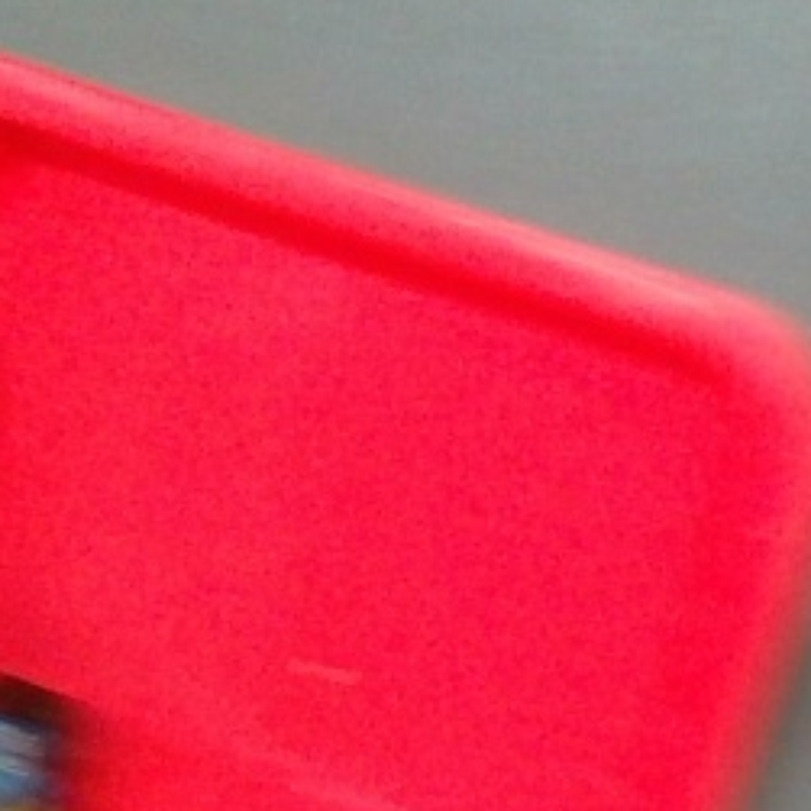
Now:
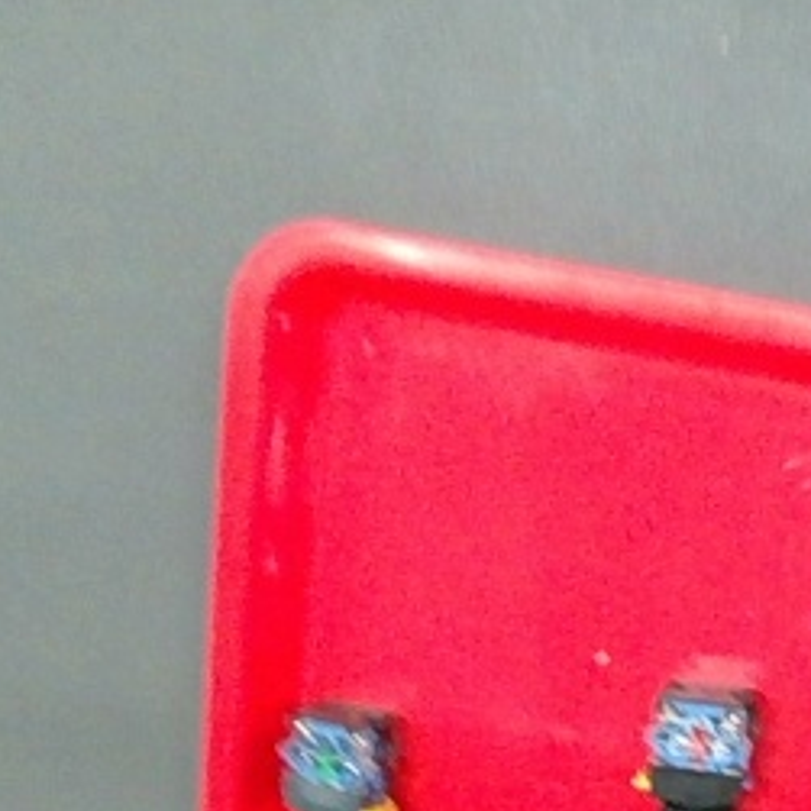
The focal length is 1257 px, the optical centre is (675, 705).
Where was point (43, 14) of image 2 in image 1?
out of view
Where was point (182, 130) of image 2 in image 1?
out of view
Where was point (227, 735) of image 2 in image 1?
out of view
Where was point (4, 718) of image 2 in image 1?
out of view
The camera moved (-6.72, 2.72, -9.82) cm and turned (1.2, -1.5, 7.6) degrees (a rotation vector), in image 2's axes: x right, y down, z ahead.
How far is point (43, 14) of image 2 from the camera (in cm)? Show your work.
Same point in image 1: out of view, so can't triangulate
Depth ≈ 44.2 cm
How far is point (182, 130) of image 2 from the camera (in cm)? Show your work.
Same point in image 1: out of view, so can't triangulate
Depth ≈ 44.4 cm
